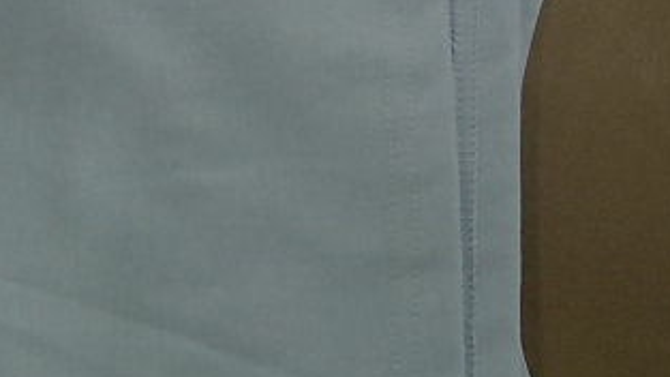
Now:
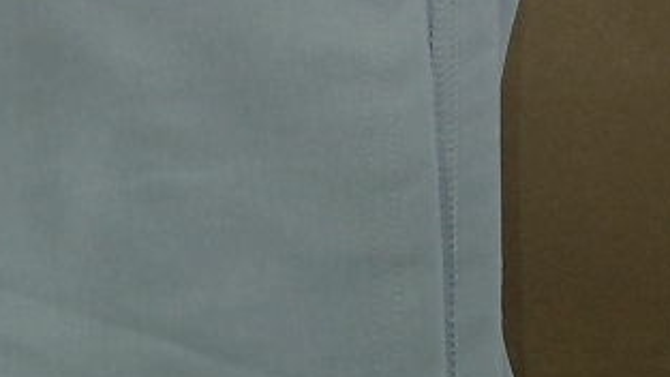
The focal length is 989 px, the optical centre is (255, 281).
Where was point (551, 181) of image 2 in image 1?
[570, 185]
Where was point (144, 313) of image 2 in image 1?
[166, 311]
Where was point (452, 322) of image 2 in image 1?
[471, 323]
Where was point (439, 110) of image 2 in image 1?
[461, 114]
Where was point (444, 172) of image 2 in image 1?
[464, 175]
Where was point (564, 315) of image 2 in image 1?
[581, 319]
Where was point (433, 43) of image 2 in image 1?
[455, 48]
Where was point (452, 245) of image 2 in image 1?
[472, 247]
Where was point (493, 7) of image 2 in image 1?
[515, 13]
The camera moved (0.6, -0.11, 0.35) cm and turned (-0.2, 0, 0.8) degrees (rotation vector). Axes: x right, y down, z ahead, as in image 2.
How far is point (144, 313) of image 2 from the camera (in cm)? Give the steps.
Same point in image 1: (166, 311)
Lens distortion: small
With the camera's turn undone = (166, 311) rotated by (0.2, 0, -0.8) degrees = (166, 309)
Parallax in x = 166 - 144 = 22 px
Pixels from centre = 166 - 255 = -89 px
Depth = (focal length · move right - pixels from centre · move ahead) / parallax = (989 · 0.6 - (-89) · 0.35) / 22 = (593.4 - (-31.15)) / 22 = 624.55 / 22 = 28.4 cm
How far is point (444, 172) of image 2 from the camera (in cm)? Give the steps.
Same point in image 1: (464, 175)
Lens distortion: small
With the camera's turn undone = (464, 175) rotated by (0.2, 0, -0.8) degrees = (463, 169)
Parallax in x = 463 - 444 = 19 px
Pixels from centre = 463 - 255 = 208 px
Depth = (focal length · move right - pixels from centre · move ahead) / parallax = (989 · 0.6 - 208 · 0.35) / 19 = (593.4 - 72.8) / 19 = 520.6 / 19 = 27.4 cm
